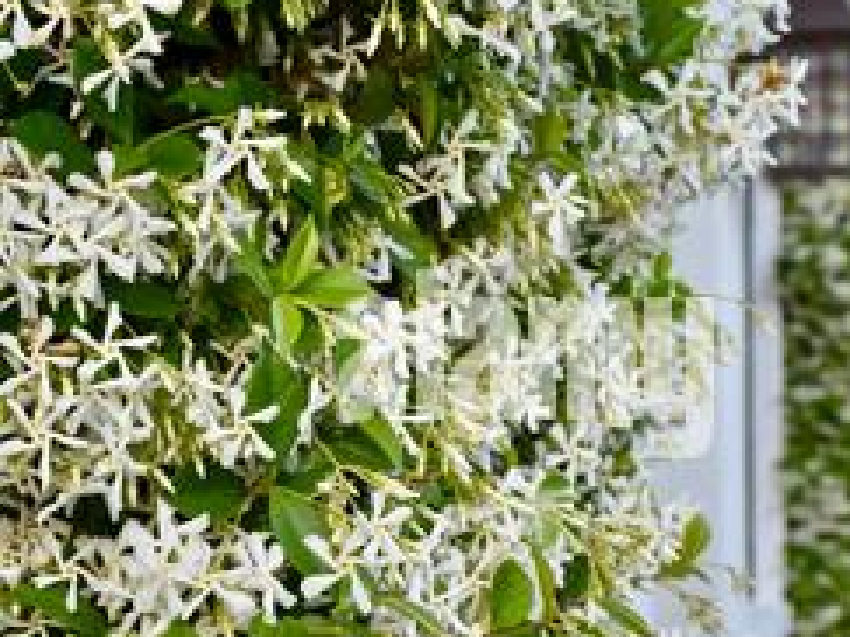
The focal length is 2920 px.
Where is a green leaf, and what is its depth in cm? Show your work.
Position in the image: (281, 397)
Edge pixels: (271, 348), (285, 456)
Apparent size = sqrt((285 - 271)^2 + (456 - 348)^2) = 109 px
Actual size ≈ 4.9 cm
Depth = focal length * actual size / apparent size = 2920 * 4.9 / 109 = 131.3 cm
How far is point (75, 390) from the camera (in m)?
1.30
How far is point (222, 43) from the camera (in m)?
1.34
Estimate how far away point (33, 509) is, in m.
1.33
